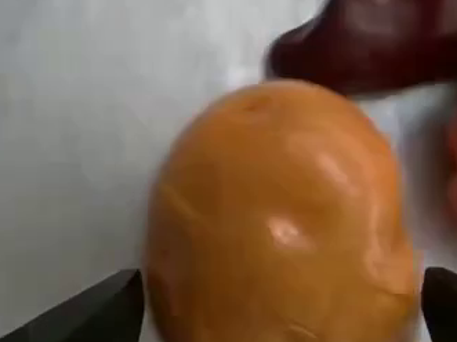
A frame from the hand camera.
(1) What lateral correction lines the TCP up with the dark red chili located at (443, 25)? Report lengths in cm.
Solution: right: 5 cm
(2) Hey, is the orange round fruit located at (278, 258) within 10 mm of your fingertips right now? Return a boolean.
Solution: false
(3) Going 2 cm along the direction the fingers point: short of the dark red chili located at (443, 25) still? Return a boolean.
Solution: true
